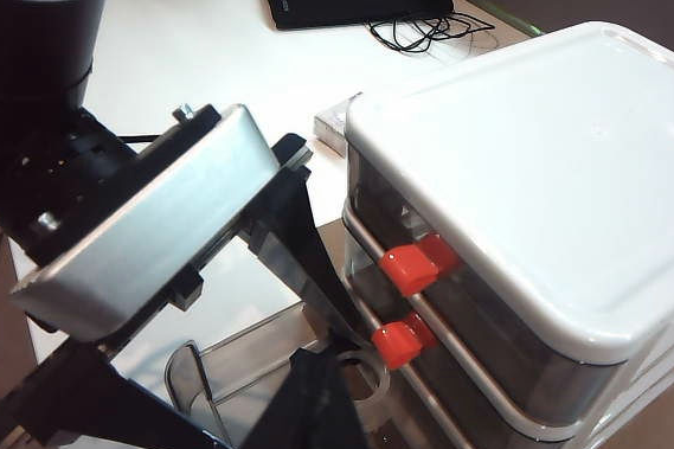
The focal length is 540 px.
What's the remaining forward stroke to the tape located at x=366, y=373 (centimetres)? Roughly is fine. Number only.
12
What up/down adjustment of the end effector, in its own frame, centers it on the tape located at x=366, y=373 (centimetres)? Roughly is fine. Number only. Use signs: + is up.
-16
